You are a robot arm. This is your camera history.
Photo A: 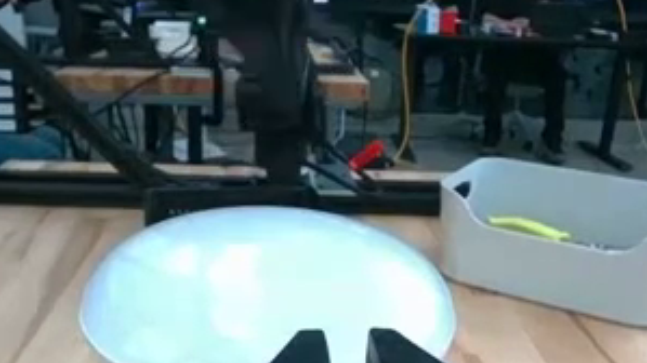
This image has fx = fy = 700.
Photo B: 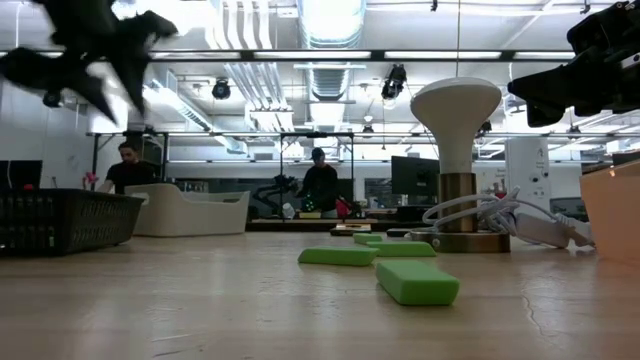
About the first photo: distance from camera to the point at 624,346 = 50 cm.
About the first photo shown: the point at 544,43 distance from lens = 380 cm.
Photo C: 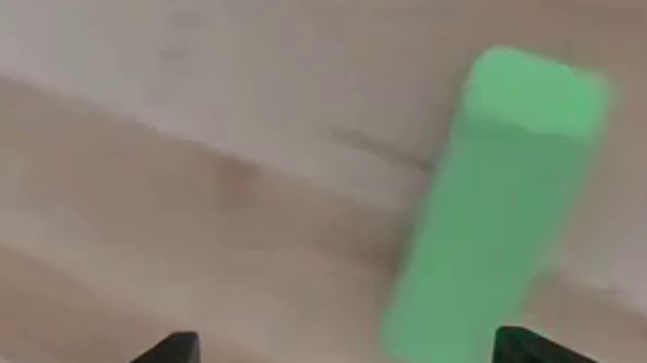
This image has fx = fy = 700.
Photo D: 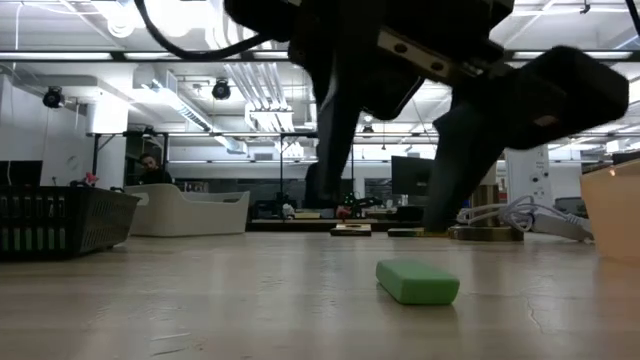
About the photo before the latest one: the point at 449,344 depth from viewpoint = 13 cm.
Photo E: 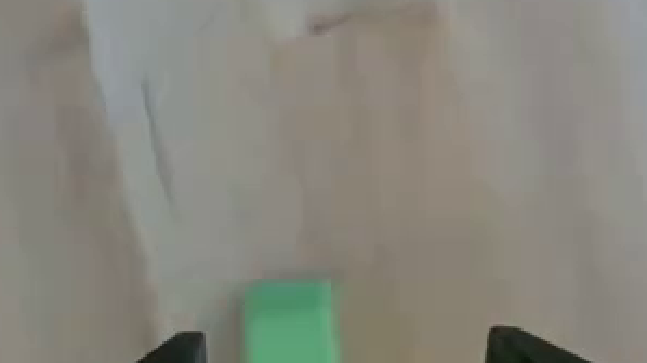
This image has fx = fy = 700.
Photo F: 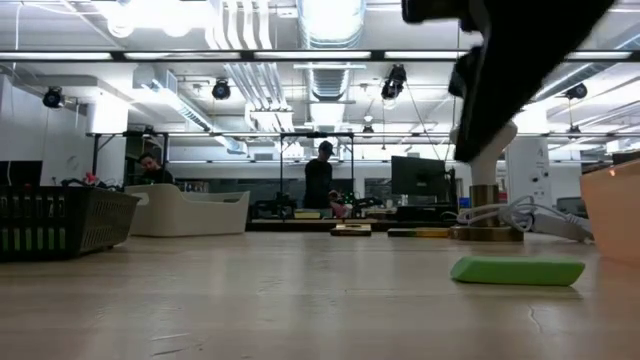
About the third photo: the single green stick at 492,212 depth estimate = 12 cm.
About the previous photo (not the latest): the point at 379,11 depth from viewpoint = 19 cm.
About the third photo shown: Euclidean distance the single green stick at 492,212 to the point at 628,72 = 3 cm.
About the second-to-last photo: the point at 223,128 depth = 18 cm.
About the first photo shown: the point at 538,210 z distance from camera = 67 cm.
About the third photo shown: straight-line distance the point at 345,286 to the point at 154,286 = 4 cm.
